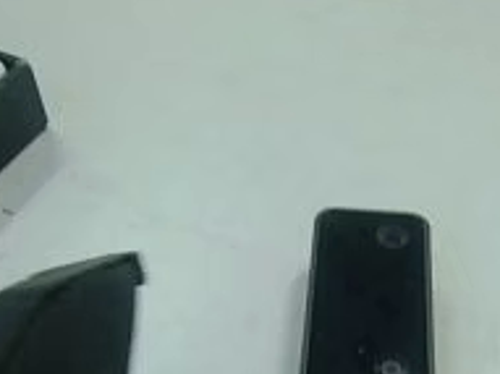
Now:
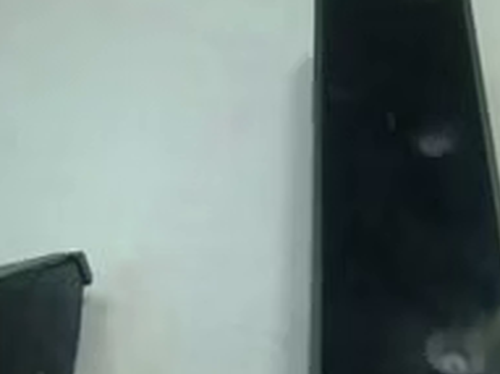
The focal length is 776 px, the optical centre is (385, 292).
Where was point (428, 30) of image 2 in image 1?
[395, 271]
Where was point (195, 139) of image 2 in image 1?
[210, 335]
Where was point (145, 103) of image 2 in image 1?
[174, 300]
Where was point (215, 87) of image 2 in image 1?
[230, 290]
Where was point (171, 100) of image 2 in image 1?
[195, 299]
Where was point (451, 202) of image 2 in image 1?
out of view
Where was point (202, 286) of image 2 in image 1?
out of view
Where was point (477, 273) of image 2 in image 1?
out of view
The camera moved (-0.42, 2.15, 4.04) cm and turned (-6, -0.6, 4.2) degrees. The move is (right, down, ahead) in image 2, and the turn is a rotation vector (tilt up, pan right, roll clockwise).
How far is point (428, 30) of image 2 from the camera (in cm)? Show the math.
In image 1: (395, 271)
Lens distortion: small
Corrected for the turn = (395, 271) rotated by (6, 0.6, -4.2) degrees = (399, 188)
Parallax in y = 188 − 30 = 158 px
Pixels from centre = 188 − 292 = -104 px
Depth = (focal length × move down − pixels from centre × move ahead) ÷ parallax = (776 × 2.15 − (-104) × 4.04) ÷ 158 = (1668.4 − (-420.16)) ÷ 158 = 2088.56 ÷ 158 = 13.2 cm
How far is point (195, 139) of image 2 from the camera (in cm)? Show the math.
In image 1: (210, 335)
Lens distortion: small
Corrected for the turn = (210, 335) rotated by (6, 0.6, -4.2) degrees = (219, 266)
Parallax in y = 266 − 139 = 127 px
Pixels from centre = 266 − 292 = -26 px
Depth = (focal length × move down − pixels from centre × move ahead) ÷ parallax = (776 × 2.15 − (-26) × 4.04) ÷ 127 = (1668.4 − (-105.04)) ÷ 127 = 1773.44 ÷ 127 = 14.0 cm
